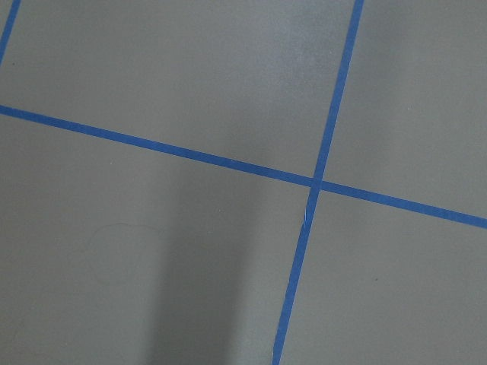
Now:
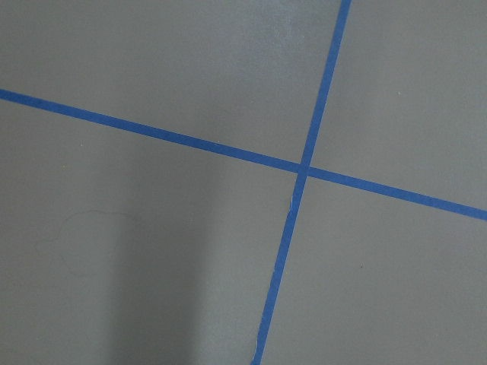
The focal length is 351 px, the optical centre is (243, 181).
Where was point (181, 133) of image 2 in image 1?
[200, 151]
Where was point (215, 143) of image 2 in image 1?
[232, 159]
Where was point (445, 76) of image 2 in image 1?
[454, 91]
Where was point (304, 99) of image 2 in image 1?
[316, 117]
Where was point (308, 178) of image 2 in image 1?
[321, 191]
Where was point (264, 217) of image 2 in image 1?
[279, 230]
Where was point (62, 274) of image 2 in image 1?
[90, 282]
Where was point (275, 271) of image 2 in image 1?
[290, 282]
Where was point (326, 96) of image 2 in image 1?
[337, 113]
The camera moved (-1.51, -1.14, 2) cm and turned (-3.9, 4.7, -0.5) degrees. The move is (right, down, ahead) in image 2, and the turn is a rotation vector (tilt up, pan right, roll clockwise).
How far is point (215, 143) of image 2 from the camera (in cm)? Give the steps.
Match in image 1: (232, 159)
Lens distortion: small
Corrected for the turn = (232, 159) rotated by (3.9, -4.7, 0.5) degrees = (203, 134)
Shift in x = 203 - 215 = -12 px
Pixels from centre = 203 - 243 = -40 px
Depth = (focal length × move right - pixels from centre × move ahead) / shift = (351 × (-1.51) - (-40) × 2) / (-12) = (-530.01 - (-80)) / (-12) = -450.01 / (-12) = 37.5 cm
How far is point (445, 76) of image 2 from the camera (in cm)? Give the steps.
Match in image 1: (454, 91)
Lens distortion: small
Corrected for the turn = (454, 91) rotated by (3.9, -4.7, 0.5) degrees = (421, 71)
Shift in x = 421 - 445 = -24 px
Pixels from centre = 421 - 243 = 178 px
Depth = (focal length × move right - pixels from centre × move ahead) / shift = (351 × (-1.51) - 178 × 2) / (-24) = (-530.01 - 356) / (-24) = -886.01 / (-24) = 36.9 cm
